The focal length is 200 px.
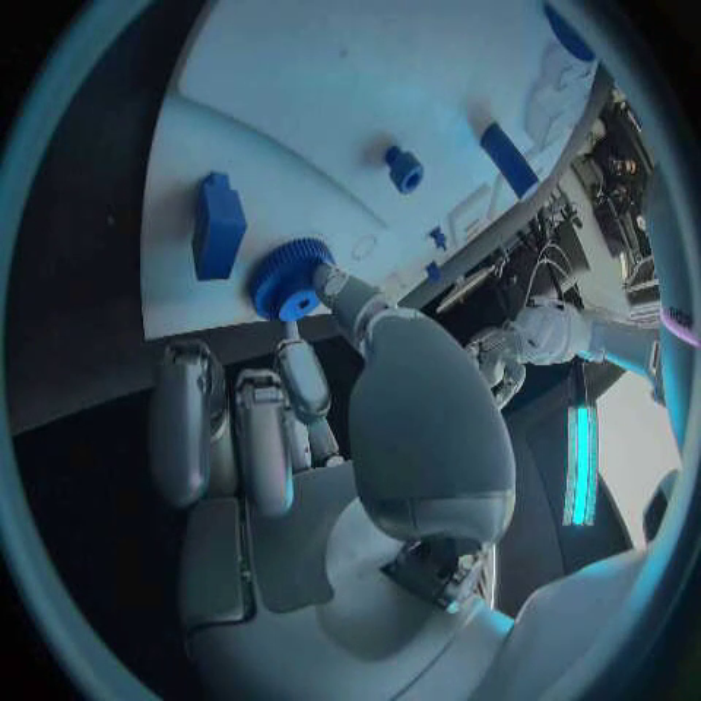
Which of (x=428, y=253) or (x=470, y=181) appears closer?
(x=470, y=181)

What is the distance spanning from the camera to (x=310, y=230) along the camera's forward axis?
0.10 m

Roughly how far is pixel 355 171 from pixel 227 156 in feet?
0.17

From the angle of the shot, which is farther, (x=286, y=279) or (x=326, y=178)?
(x=286, y=279)

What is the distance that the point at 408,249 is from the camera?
196 millimetres

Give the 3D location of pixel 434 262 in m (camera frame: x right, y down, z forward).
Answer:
(0.141, -0.114, 0.280)

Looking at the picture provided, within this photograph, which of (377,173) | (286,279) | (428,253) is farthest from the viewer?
(428,253)

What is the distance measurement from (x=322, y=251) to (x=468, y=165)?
117mm

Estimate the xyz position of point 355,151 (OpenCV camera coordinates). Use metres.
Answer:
(0.004, -0.064, 0.063)

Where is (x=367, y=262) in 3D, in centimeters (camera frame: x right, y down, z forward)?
(2.1, -6.6, 17.4)

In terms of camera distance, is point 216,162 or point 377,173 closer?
point 216,162

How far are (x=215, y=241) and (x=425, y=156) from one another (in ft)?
0.34

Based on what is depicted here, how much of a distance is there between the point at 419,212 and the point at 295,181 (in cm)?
10.8

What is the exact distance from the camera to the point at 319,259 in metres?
0.11

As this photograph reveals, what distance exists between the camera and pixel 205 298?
0.323 feet

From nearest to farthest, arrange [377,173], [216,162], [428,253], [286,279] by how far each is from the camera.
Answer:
[216,162], [377,173], [286,279], [428,253]

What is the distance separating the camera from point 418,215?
5.52 inches

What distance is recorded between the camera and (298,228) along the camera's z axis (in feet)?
0.32

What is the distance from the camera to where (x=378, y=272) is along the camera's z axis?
0.683ft

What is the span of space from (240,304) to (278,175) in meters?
0.08

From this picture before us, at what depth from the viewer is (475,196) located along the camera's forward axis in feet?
0.48

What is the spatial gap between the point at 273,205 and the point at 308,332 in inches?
7.43

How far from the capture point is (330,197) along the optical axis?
0.09m
